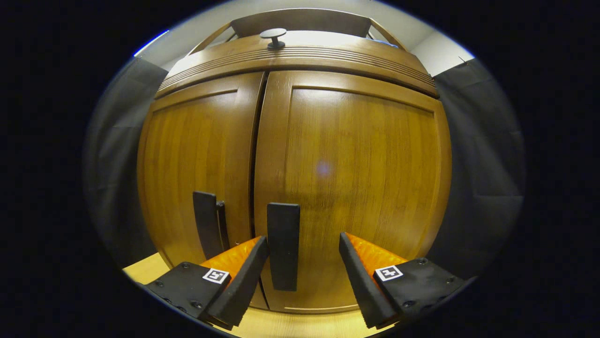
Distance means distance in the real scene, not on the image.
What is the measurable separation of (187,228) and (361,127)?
282mm

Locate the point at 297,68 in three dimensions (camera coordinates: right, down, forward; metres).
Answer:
(-0.004, -0.152, 0.150)

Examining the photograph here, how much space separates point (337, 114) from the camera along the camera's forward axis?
0.481 ft

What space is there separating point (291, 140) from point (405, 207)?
0.533ft

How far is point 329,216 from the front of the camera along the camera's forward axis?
0.503 ft

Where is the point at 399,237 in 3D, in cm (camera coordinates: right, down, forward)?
(13.0, 9.7, 15.0)

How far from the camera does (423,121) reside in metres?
0.14

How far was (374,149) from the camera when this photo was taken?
147 mm

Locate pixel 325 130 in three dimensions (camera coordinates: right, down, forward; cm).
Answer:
(2.5, -5.0, 14.8)

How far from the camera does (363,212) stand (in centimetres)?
15.1

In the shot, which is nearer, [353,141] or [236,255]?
[236,255]

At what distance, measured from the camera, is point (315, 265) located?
15.8 centimetres

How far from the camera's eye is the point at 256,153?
0.499 ft

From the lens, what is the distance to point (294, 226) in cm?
12.9

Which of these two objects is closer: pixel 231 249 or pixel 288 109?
pixel 231 249

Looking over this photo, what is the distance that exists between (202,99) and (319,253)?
0.915ft

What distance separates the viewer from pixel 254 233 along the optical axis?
159 mm

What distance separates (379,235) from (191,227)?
0.845 feet

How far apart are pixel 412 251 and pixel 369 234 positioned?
0.333 ft

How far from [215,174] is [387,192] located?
0.656 feet

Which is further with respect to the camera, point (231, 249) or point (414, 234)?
point (414, 234)
